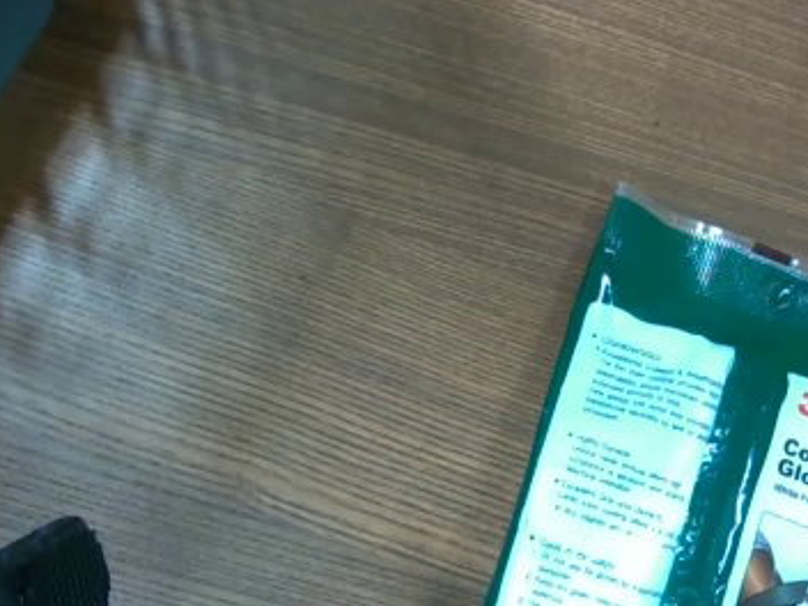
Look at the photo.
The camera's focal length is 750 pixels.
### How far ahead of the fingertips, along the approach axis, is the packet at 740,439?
5.0 in

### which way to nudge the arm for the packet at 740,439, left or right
right

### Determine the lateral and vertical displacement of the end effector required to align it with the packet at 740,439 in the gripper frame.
3.1 in to the right and 3.0 in down

